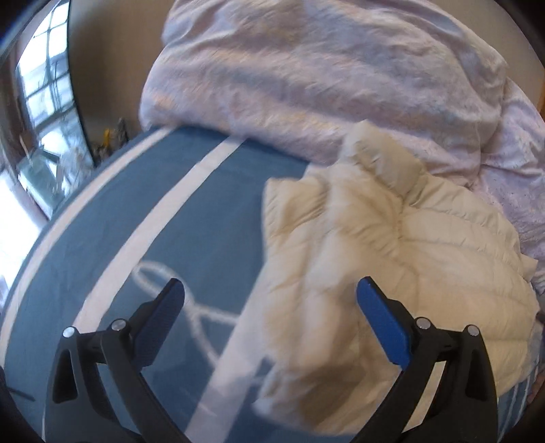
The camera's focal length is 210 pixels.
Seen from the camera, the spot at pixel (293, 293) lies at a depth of 128 mm.
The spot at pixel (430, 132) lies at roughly 217 mm from the camera.
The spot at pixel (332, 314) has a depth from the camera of 115 mm.
